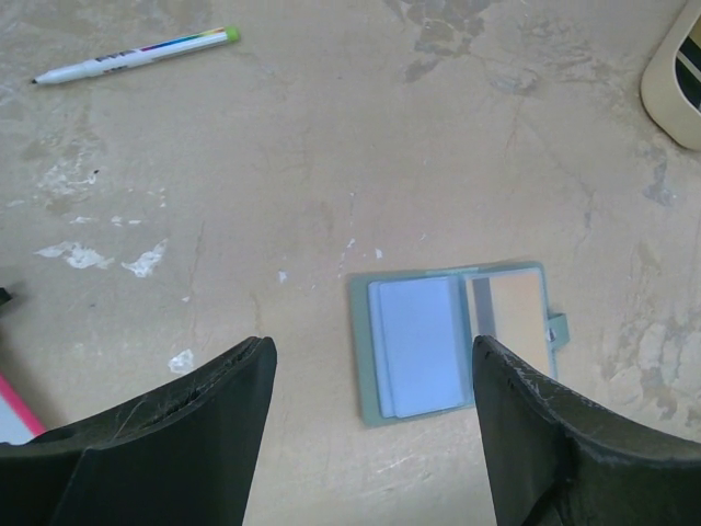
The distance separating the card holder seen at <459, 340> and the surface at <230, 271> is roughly 16.9 centimeters.
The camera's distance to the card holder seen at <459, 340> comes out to 33.9 centimeters.
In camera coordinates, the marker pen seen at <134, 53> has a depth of 32.7 centimeters.
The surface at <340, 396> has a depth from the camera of 33.0 centimeters.
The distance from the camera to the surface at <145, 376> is 31.0 centimeters.
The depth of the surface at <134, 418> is 8.4 centimeters.
